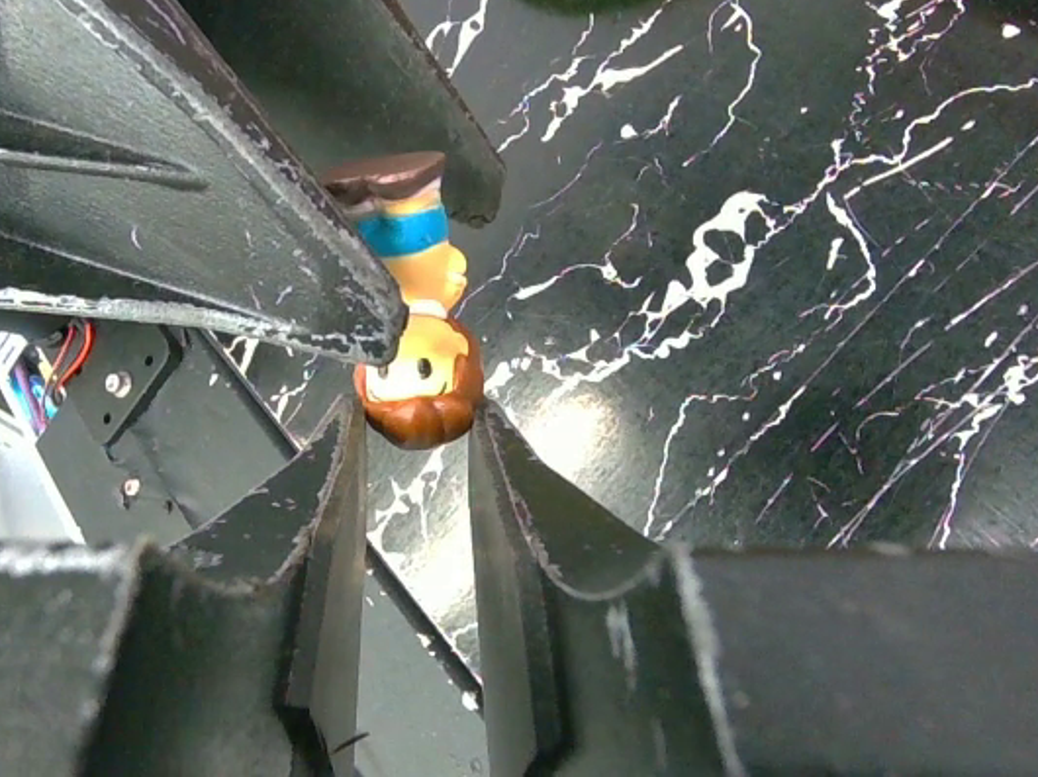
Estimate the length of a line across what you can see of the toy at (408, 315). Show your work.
True size ≈ 4.8 cm
Opposite edges: (384, 157), (429, 447)
Size in the image = √((429 - 384)² + (447 - 157)²) = 293 px
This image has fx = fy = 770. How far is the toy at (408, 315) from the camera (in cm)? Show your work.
Depth = focal length · true size / size in the image = 770 · 4.8 / 293 = 12.6 cm
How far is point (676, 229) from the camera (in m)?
0.286
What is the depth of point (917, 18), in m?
0.261
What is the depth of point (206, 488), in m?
0.369
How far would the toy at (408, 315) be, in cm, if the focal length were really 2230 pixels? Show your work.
Depth = focal length · true size / size in the image = 2230 · 4.8 / 293 = 36.5 cm
